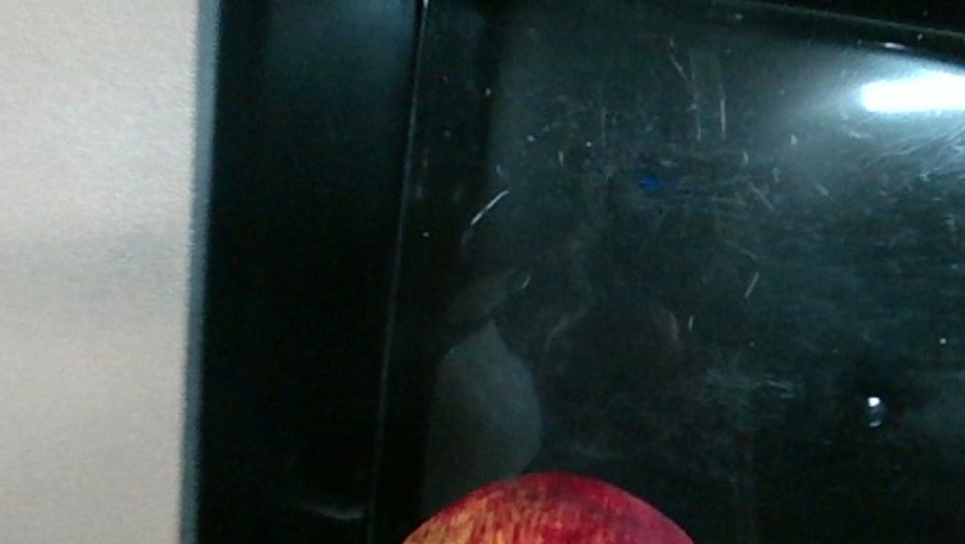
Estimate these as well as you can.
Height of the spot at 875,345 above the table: 0.000 metres.
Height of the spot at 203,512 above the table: 0.099 metres.
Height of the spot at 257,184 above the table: 0.085 metres.
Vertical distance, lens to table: 0.249 metres.
